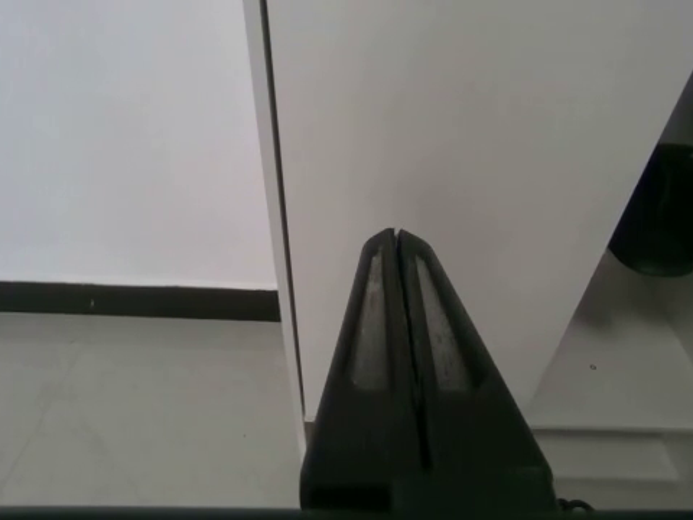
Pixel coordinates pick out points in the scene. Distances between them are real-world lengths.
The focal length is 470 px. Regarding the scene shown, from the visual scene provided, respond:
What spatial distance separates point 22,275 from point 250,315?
0.420 metres

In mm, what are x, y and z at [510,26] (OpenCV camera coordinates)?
(97, -139, 280)

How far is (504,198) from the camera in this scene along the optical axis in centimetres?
36.0

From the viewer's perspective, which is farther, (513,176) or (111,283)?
(111,283)

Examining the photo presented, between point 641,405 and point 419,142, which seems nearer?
point 419,142

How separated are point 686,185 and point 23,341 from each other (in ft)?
3.509

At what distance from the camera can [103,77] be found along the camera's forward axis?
0.631 m

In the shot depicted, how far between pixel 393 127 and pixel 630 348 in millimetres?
569

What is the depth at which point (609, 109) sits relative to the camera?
31.2 cm

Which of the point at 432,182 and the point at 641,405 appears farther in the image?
the point at 641,405

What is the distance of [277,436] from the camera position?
0.745 m

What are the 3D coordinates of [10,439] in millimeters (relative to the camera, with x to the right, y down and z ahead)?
(-525, 281, 742)

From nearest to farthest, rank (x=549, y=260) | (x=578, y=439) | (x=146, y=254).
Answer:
(x=549, y=260) → (x=578, y=439) → (x=146, y=254)

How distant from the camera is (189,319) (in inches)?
35.86

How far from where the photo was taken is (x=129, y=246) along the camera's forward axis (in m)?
0.816

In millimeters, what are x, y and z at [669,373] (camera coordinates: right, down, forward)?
(455, 160, 652)

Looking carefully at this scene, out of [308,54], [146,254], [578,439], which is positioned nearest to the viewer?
[308,54]

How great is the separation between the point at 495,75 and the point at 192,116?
0.478 metres

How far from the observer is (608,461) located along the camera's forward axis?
69.2 centimetres

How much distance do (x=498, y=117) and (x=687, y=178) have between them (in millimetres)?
369

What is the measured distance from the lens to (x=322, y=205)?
1.204 feet

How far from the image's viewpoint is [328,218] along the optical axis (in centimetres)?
37.5

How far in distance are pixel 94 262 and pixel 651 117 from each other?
2.780 ft
